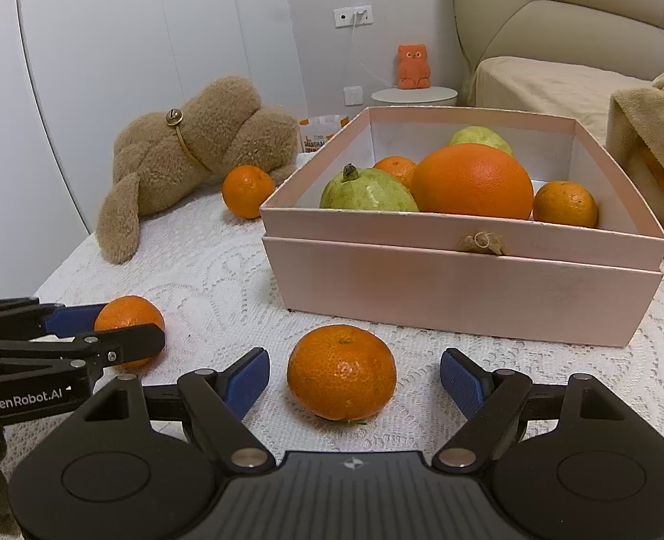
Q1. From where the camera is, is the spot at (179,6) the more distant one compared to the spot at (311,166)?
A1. Yes.

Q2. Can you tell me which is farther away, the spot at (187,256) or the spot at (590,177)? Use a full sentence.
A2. Between the spot at (187,256) and the spot at (590,177), the object deeper in the scene is the spot at (187,256).

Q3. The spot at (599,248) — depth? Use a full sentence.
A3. The camera depth at the spot at (599,248) is 11.3 centimeters.

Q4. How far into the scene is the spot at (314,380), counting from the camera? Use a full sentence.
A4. The spot at (314,380) appears at a camera distance of 12.8 centimeters.

